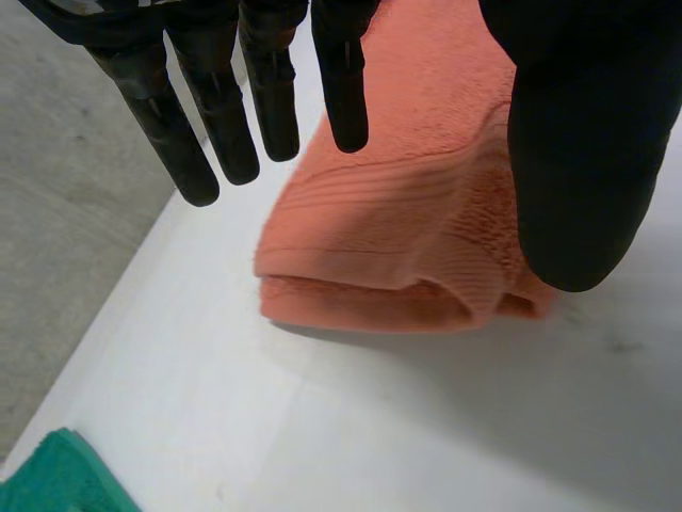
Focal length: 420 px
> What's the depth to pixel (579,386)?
15.4 centimeters
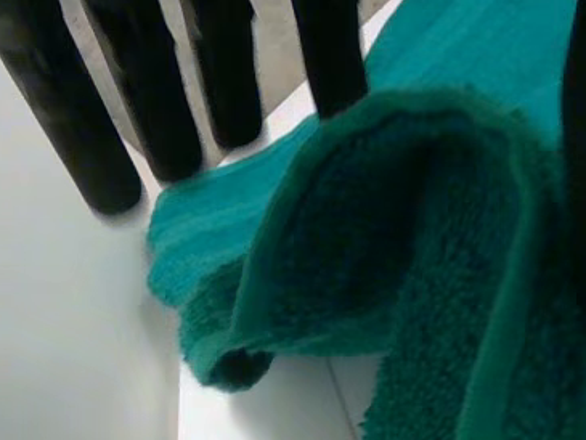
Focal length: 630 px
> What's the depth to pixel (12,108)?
40.6 centimeters
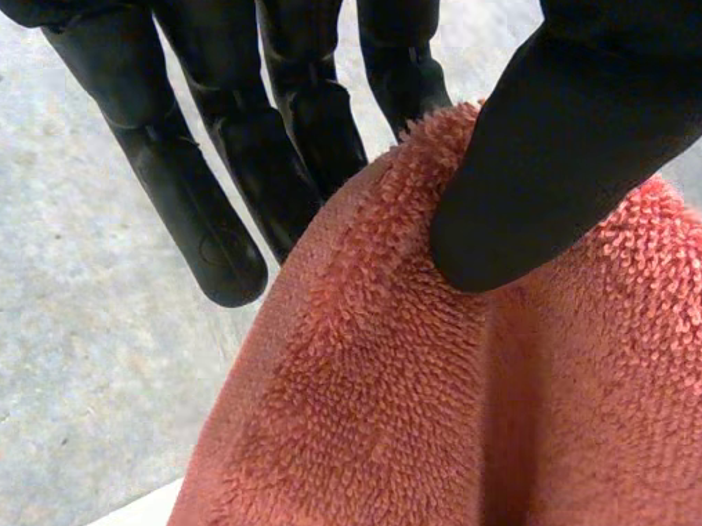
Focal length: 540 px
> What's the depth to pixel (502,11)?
88.7 centimeters
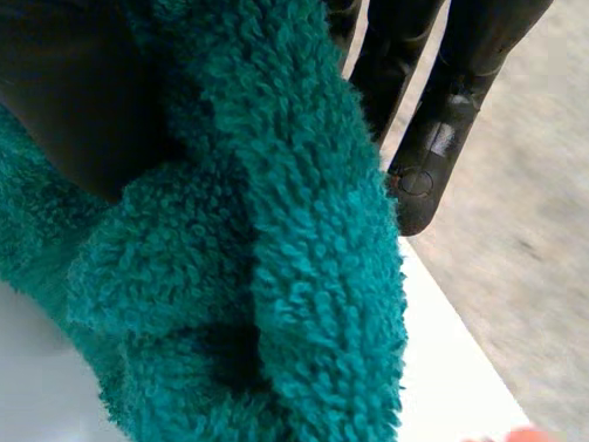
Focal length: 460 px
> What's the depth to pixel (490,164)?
54.1 centimeters
